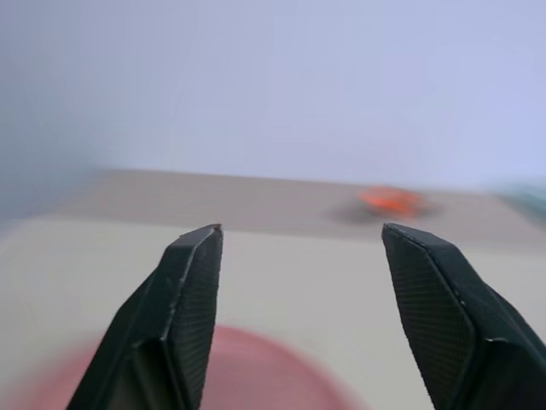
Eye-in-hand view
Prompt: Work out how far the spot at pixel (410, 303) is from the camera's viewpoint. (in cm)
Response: 8.3 cm

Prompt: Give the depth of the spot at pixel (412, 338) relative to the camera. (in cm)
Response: 8.2 cm

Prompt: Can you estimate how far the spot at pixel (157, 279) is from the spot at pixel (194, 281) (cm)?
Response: 0.8 cm

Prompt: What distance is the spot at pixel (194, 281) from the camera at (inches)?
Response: 2.8 in

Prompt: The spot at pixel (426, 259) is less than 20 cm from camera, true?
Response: yes

